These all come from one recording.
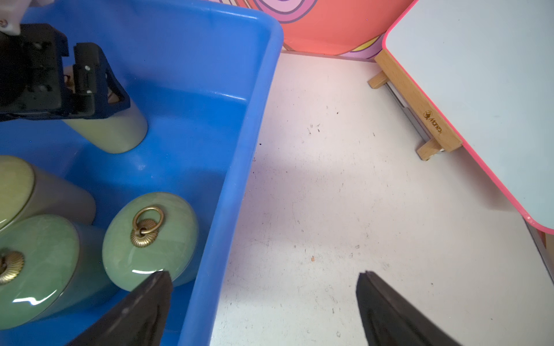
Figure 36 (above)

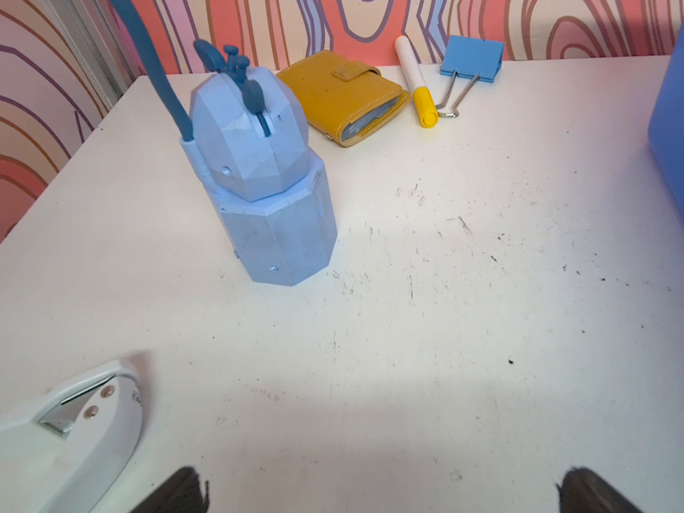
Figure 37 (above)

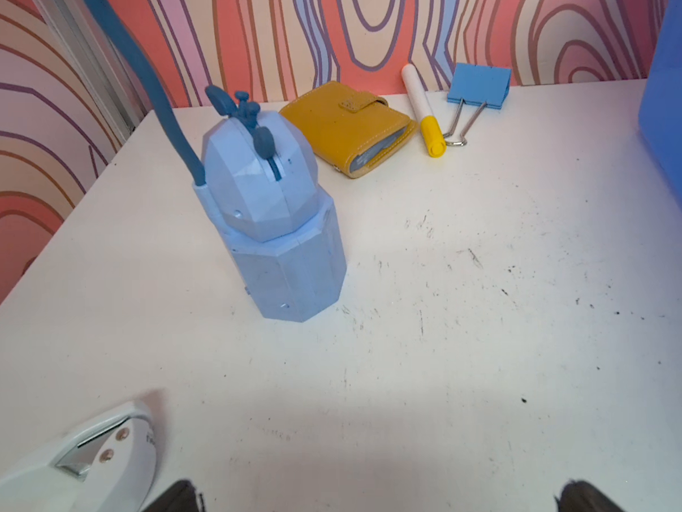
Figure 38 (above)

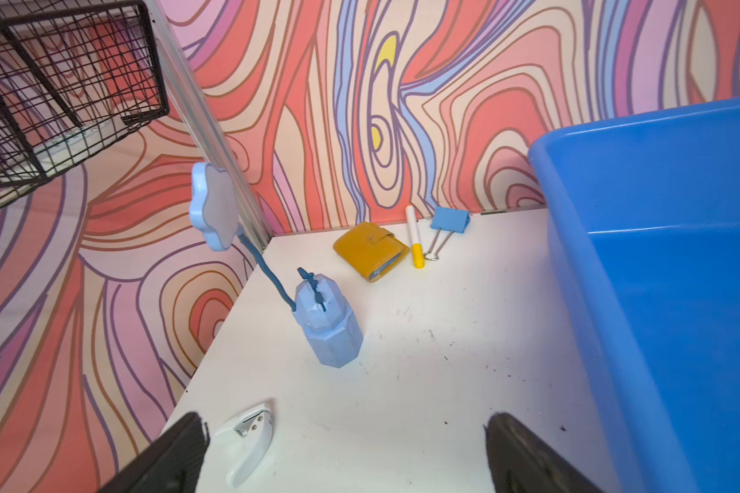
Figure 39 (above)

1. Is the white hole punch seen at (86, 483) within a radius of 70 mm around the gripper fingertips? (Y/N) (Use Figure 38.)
N
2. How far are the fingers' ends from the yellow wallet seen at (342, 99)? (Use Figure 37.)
274 mm
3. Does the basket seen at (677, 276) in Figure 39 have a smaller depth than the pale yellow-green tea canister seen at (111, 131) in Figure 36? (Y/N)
N
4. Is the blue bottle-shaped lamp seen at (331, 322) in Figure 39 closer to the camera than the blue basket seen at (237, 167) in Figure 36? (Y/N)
N
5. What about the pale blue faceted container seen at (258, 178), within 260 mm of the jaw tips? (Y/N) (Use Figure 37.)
Y
